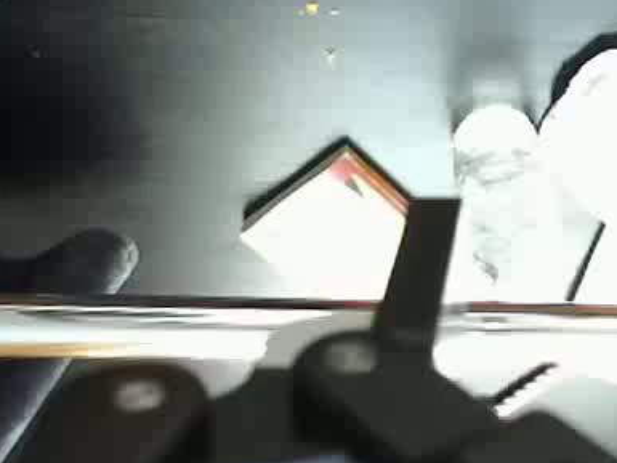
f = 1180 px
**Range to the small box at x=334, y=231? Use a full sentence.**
Measured from the camera, the small box at x=334, y=231 is 90.8 cm away.

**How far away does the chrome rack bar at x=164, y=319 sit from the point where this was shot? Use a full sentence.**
The camera sees the chrome rack bar at x=164, y=319 at a depth of 43.9 cm.

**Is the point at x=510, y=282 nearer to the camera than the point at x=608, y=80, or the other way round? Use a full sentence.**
Checking the point at x=608, y=80 against the point at x=510, y=282, the one with less depth is the point at x=608, y=80.

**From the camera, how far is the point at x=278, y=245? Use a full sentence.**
Relative to the camera, the point at x=278, y=245 sits at a depth of 91.9 cm.

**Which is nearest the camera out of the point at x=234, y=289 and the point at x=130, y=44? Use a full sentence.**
Comparing the point at x=234, y=289 and the point at x=130, y=44, the smaller distance from the camera belongs to the point at x=130, y=44.

